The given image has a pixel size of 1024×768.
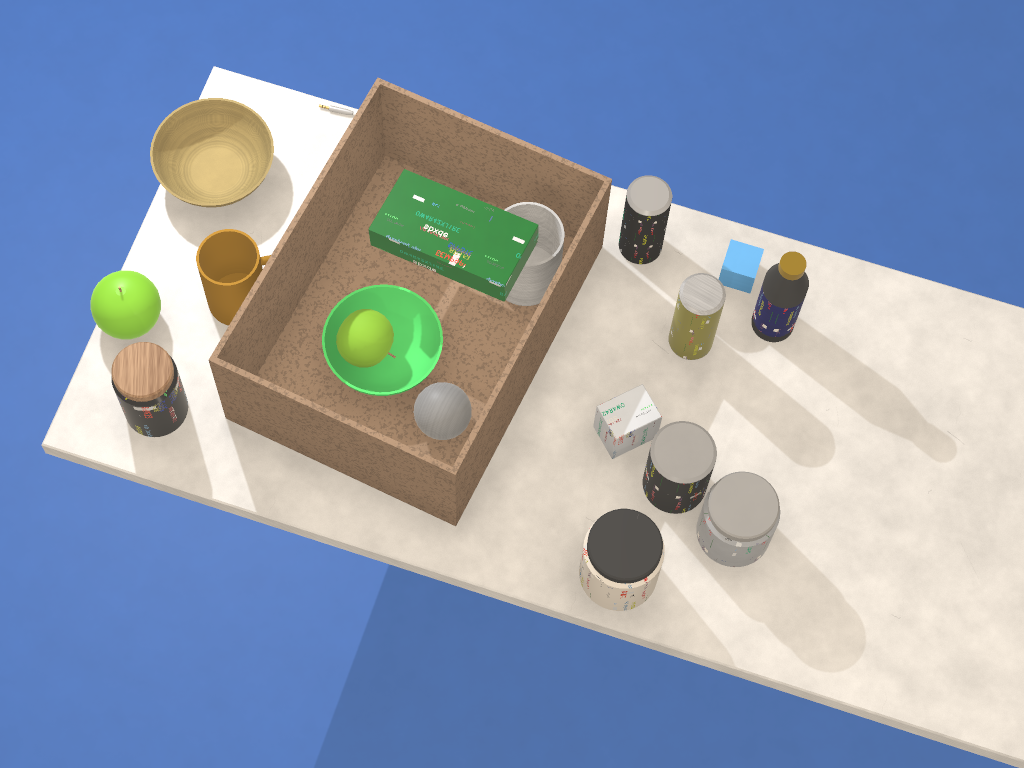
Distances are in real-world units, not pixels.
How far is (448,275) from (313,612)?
92.8cm

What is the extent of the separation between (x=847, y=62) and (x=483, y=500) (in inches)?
58.14

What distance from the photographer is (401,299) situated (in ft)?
7.627

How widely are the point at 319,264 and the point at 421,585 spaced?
31.84 inches

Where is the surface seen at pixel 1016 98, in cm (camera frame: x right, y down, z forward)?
(87.0, -49.3, 339.3)

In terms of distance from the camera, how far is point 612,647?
299.6 cm

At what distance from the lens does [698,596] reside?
2.224m

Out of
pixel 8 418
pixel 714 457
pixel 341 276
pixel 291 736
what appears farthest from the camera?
pixel 8 418

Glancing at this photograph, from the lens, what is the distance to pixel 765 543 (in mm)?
2183

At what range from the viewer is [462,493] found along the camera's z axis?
2.192 m

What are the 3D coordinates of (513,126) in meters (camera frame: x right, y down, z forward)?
(0.003, -0.438, 3.348)

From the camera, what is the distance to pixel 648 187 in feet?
7.465

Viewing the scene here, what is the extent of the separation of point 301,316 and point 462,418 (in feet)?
0.820

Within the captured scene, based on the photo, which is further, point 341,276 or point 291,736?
point 291,736

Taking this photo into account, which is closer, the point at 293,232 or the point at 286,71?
the point at 293,232

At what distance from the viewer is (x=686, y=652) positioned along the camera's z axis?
86.60 inches

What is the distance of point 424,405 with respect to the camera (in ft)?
7.351
